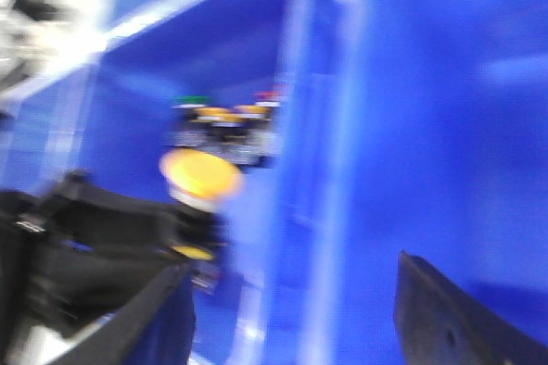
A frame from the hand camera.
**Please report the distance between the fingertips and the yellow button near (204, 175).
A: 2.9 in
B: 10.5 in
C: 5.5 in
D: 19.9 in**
C

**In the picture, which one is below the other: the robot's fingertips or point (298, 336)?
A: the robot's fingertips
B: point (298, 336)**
B

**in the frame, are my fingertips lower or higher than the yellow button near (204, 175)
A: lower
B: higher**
A

